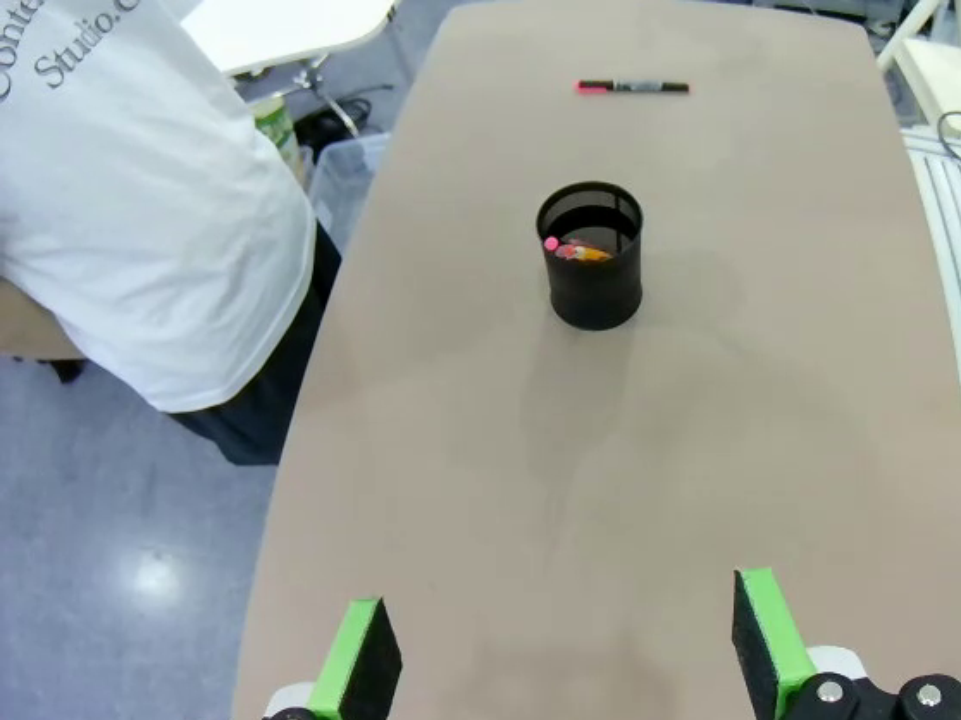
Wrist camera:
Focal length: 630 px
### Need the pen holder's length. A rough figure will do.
124 millimeters or so.

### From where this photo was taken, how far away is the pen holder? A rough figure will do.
508 millimeters.

